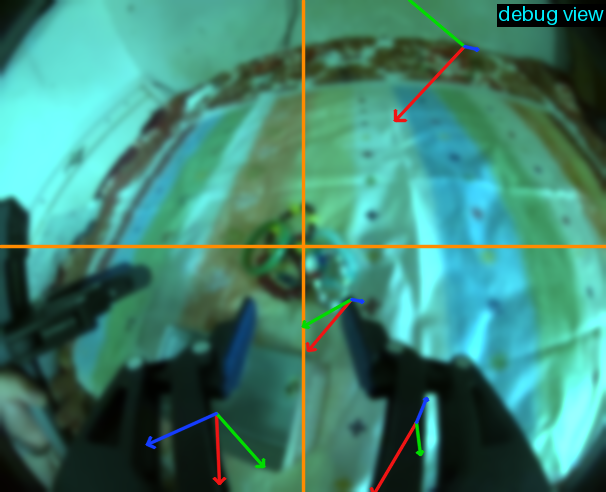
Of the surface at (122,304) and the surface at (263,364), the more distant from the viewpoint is the surface at (122,304).
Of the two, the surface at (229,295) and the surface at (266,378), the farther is the surface at (229,295).
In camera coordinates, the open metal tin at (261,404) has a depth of eighteen centimetres.
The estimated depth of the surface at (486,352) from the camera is fifteen centimetres.
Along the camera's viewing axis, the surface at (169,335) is eighteen centimetres out.
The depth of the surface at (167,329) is eighteen centimetres.
